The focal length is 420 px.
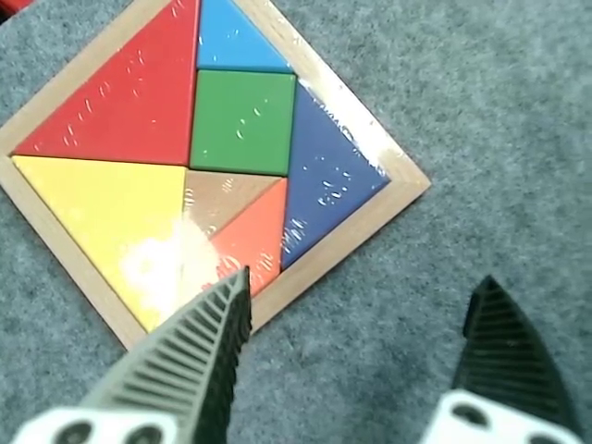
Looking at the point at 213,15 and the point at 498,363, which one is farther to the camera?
the point at 213,15

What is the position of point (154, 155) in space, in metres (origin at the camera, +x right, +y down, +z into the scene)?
(-0.061, -0.029, 0.192)

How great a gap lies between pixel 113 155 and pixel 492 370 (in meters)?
0.173

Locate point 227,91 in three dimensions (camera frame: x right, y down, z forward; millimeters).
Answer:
(-27, -58, 189)

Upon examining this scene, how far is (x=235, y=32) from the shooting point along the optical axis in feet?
0.619

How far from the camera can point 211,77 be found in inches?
7.44

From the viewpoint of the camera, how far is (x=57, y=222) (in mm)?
196

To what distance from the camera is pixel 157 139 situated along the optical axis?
0.193 metres

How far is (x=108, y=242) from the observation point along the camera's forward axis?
194 millimetres

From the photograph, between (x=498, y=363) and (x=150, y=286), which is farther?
(x=150, y=286)

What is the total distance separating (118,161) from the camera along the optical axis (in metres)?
0.194

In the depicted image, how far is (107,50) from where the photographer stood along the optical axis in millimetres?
194

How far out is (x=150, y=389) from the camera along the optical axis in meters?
0.083

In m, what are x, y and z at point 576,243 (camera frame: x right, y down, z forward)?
(0.120, 0.010, 0.175)

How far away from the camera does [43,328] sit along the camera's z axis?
0.666 ft

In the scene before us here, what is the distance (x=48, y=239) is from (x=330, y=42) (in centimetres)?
15.7

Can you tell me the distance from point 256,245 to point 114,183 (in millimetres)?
71

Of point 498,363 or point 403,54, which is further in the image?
point 403,54

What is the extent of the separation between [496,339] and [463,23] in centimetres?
14.3

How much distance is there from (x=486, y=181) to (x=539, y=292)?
53 millimetres

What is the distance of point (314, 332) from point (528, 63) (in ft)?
0.481
